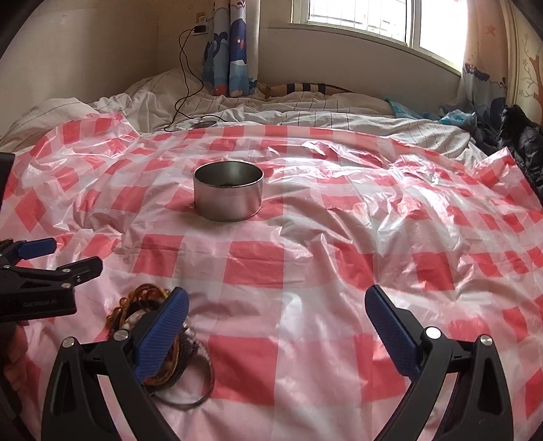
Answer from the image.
1. Let me know the depth of the tin at pixel (227, 195). I need it in millimetres. Digits only.
263
2. Let me know the depth of point (102, 168). I need it in millimetres. Digits only.
381
3. Let me know the depth of point (425, 71). I need it in millimetres. Digits only.
740
